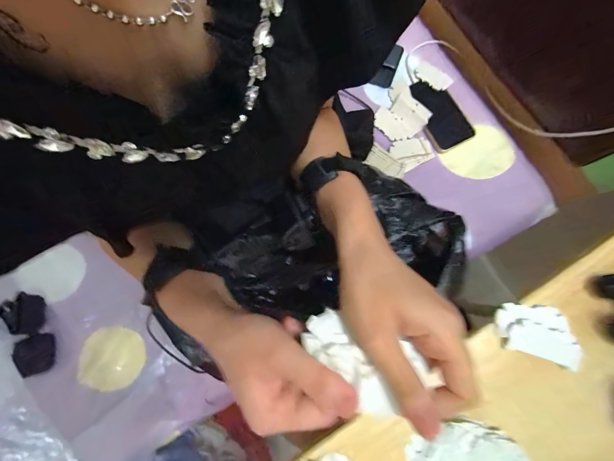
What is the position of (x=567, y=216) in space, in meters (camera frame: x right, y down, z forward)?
(0.406, -0.021, 0.405)

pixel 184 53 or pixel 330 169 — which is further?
pixel 330 169

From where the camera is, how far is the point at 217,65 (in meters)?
0.168

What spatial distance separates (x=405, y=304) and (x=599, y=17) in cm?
39.5

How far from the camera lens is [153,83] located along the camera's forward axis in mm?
163

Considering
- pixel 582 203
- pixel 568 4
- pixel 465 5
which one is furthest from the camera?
pixel 465 5

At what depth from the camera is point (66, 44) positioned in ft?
0.406

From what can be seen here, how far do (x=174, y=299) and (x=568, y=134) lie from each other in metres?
0.584

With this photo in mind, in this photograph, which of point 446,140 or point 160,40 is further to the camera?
point 446,140

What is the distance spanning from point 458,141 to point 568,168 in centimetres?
18.1

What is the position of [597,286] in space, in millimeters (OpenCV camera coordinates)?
(314, 60, 281)

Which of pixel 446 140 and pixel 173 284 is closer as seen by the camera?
pixel 173 284

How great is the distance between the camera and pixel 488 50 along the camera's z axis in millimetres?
444

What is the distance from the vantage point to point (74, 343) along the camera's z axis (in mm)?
437

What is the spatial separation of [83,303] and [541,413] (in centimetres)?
65.1

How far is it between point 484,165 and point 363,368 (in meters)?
0.460

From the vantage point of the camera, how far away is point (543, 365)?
0.261 meters

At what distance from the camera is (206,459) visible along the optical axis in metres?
0.572

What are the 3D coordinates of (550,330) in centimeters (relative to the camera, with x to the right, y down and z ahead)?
(24.3, 10.0, 25.8)

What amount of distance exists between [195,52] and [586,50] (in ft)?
1.441

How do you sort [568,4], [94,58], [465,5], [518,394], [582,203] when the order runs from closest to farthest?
[94,58] < [518,394] < [568,4] < [582,203] < [465,5]

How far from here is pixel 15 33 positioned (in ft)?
0.366

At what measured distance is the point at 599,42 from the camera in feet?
0.949
